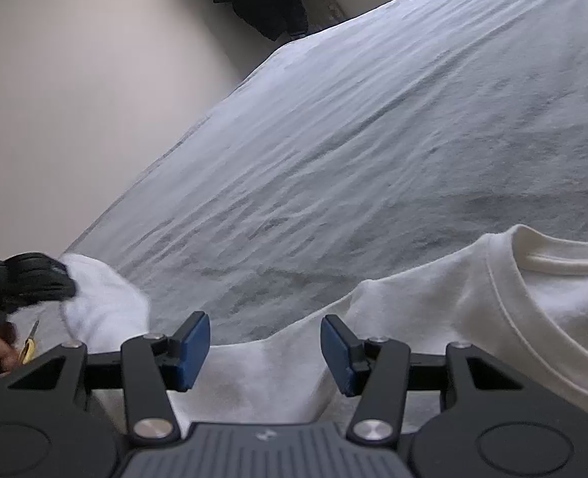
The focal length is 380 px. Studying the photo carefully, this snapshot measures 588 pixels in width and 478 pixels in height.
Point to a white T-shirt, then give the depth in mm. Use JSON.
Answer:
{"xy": [436, 314], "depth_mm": 155}

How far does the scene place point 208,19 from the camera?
1.89 m

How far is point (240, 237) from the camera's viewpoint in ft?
1.10

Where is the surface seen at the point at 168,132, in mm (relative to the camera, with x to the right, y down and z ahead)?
(-621, -534, 1739)

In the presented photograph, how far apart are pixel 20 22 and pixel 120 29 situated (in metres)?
0.54

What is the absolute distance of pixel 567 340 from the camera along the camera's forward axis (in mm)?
105

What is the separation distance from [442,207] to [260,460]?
18.5 centimetres

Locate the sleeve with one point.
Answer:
(104, 299)

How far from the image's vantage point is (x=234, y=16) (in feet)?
6.60

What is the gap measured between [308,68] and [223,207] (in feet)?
1.84

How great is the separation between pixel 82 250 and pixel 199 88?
1.38 m

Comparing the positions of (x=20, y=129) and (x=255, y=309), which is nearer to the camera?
(x=255, y=309)

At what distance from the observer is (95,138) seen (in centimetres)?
147.4

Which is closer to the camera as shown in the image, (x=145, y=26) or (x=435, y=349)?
(x=435, y=349)

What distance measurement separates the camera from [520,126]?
0.684 ft

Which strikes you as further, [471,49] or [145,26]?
[145,26]

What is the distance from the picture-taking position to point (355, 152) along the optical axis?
1.065 feet

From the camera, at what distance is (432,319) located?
15.4cm

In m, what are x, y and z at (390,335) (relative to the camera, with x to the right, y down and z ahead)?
(0.044, 0.043, 0.162)

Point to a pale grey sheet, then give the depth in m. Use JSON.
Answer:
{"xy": [361, 123], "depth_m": 0.367}
